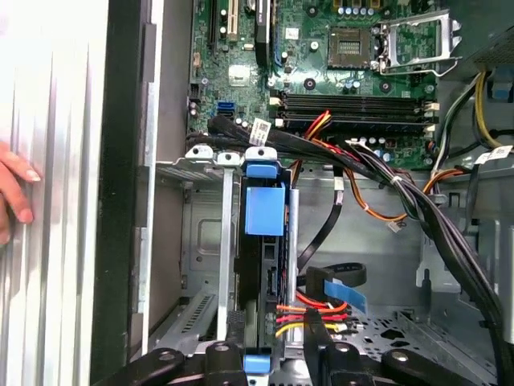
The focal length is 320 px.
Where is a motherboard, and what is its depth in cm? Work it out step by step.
Pixel: (281, 62)
Edge pixels: (189, 84), (436, 84)
Size in the image = 436 - 189 = 247 px
Real size ≈ 24.4 cm
Depth = focal length · real size / size in the image = 320 · 24.4 / 247 = 31.6 cm
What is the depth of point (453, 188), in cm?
27.5
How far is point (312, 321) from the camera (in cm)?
13.5
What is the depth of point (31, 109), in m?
0.34
